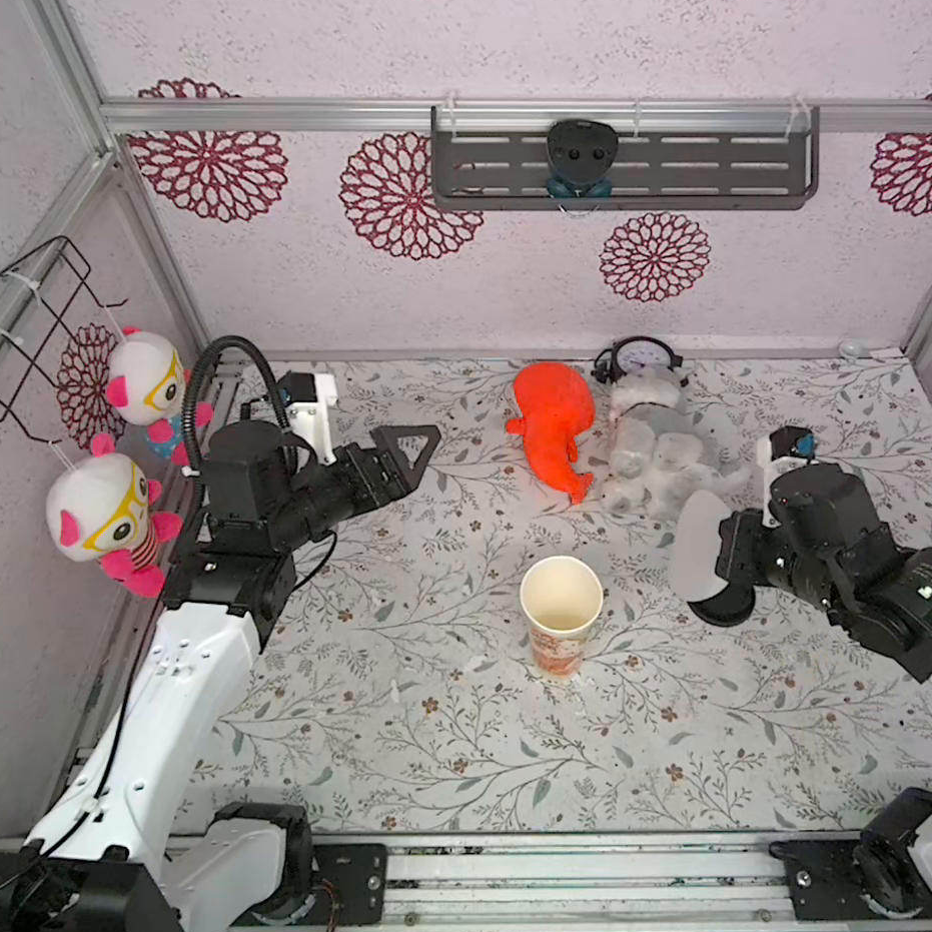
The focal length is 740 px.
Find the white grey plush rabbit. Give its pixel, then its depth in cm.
(659, 462), 96.9 cm
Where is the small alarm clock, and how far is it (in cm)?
(628, 353), 121.6 cm
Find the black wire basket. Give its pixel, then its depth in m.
(17, 357), 0.769 m
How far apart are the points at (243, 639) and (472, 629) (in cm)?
43.3
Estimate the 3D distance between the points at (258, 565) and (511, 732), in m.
0.416
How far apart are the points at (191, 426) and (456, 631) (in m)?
0.481
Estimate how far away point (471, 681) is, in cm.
89.4
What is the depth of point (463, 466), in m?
1.103
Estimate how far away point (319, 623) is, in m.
0.941
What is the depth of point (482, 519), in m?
1.041
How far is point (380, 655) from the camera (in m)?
0.915
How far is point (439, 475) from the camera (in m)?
1.087
